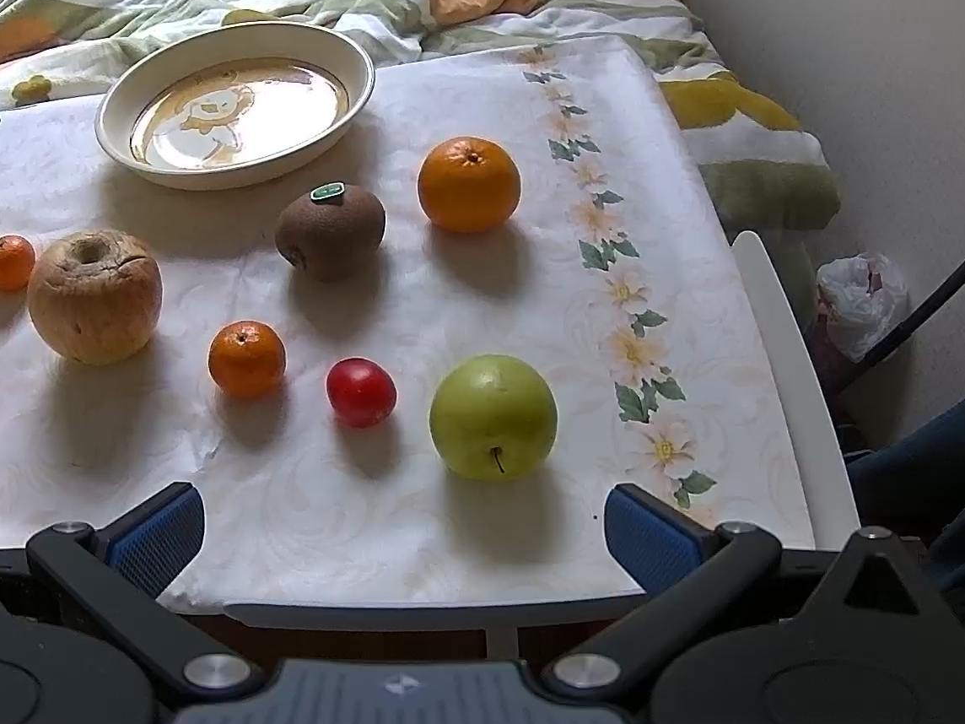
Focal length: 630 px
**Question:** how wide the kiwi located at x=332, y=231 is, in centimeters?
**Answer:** Around 5.1 centimeters across.

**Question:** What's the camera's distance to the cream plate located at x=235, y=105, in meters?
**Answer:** Depth: 0.426 meters.

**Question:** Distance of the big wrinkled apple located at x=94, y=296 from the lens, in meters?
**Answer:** The depth is 0.263 meters.

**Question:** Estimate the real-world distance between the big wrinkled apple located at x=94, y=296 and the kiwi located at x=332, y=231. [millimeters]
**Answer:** They're about 121 millimeters apart.

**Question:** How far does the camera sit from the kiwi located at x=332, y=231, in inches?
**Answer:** Close to 12.2 inches.

